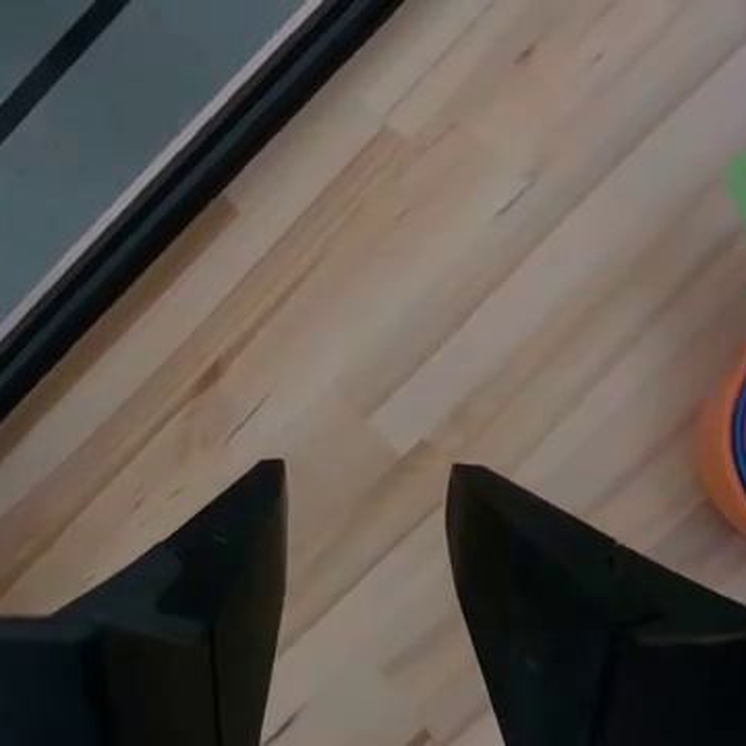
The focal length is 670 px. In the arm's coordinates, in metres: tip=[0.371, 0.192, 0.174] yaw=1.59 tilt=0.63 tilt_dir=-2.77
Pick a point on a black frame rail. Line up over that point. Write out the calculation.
Black frame rail: pixel (96, 274)
Going straight down, the gripper lands at: (448, 524)
Error right in the picture ≈ -0.159 m
Error up in the picture ≈ 0.118 m
Picture right, in the arm's axes = (cos(yaw), sin(yaw)) = (cos(1.59), sin(1.59)) = (-0.019, 1.000)
Picture up, in the arm's axes = (-sin(yaw), cos(yaw)) = (-1.000, -0.019)
Move = error right × picture right + error up × picture up = -0.159 × (-0.019, 1.000) + 0.118 × (-1.000, -0.019) = (-0.115, -0.161) m
New position = tip + move = (0.371, 0.192) + (-0.115, -0.161) = (0.256, 0.031) m
Length of the move = √((-0.115)² + (-0.161)²) = 0.198 m
Lined up already (within 0.02 m)? 0.198 ≥ 0.02, so no
